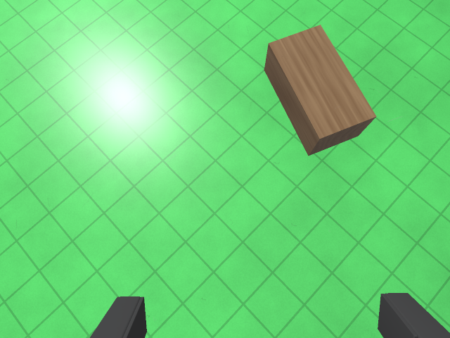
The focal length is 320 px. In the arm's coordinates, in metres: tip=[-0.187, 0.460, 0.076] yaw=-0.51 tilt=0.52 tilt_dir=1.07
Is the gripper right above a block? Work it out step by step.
Block: pixel (316, 90)
Spot straight below the gripper: (245, 289)
Error right in the picture: about 0.047 m
Error up in the picture: about 0.119 m
Picture right, in the arm's axes = (cos(yaw), sin(yaw)) = (cos(-0.51), sin(-0.51)) = (0.873, -0.488)
Picture up, in the arm's axes = (-sin(yaw), cos(yaw)) = (0.488, 0.873)
Move = error right * picture right + error up * picture up = 0.047 * (0.873, -0.488) + 0.119 * (0.488, 0.873) = (0.099, 0.081) m
Target = tip + move = (-0.187, 0.460) + (0.099, 0.081) = (-0.088, 0.541) m
Distance to move = sqrt(0.099^2 + 0.081^2) = 0.128 m
Lined up (within 0.02 m)? 0.128 >= 0.02, so no
